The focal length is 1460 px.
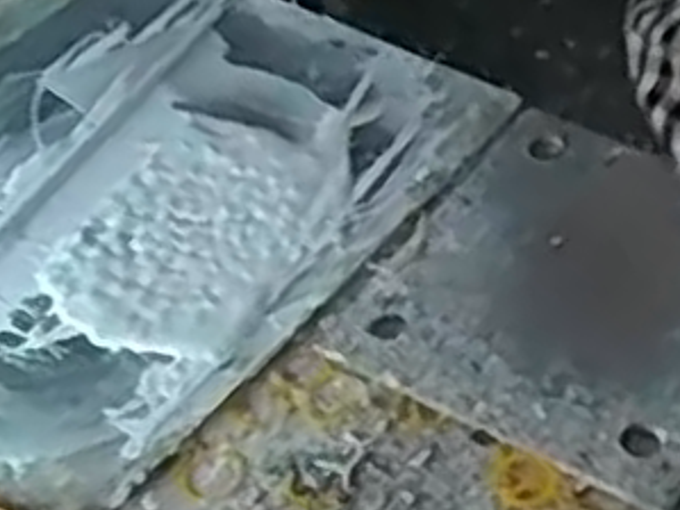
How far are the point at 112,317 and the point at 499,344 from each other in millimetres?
193

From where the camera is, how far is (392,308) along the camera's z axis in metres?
0.707

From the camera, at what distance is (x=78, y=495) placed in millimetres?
666

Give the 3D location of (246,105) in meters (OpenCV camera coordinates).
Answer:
(-0.051, -0.082, 0.826)

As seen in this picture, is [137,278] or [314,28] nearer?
[137,278]

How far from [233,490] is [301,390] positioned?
2.37 inches

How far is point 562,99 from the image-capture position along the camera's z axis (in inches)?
73.34

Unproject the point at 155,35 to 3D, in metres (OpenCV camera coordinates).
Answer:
(-0.107, -0.129, 0.889)

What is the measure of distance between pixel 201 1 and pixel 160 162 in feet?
0.469

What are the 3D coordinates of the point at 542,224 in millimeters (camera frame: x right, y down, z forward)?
(102, -15, 730)

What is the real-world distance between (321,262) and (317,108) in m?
0.114

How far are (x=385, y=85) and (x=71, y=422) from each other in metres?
0.260

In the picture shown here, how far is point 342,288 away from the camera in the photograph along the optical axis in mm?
726

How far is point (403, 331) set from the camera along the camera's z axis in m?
0.696

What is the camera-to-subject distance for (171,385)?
696 mm

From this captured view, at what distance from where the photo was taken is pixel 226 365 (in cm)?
70.1

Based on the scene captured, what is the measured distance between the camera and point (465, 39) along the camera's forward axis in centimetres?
191.4

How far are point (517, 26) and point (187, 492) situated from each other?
1353 mm

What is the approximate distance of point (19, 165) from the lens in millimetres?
820
